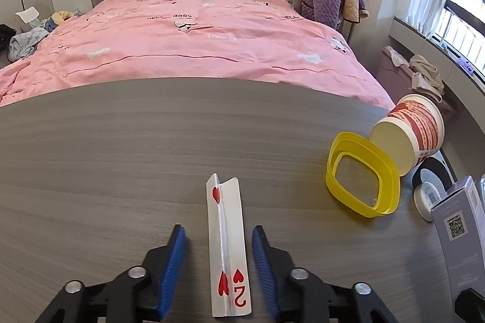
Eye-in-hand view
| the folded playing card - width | 2.1 cm |
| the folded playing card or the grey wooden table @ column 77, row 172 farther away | the grey wooden table |
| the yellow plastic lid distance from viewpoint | 15.6 cm |
